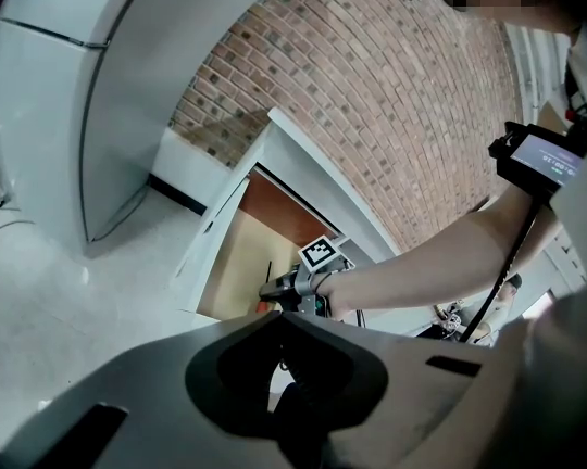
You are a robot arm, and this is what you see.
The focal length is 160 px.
Range to the drawer located at (228, 263)? Answer "NOT_FOUND" if you can't see it. roughly 0.334 meters
Please report the distance between the lens and the brick wall located at (391, 96). Answer "NOT_FOUND" if you can't see it. roughly 0.609 meters
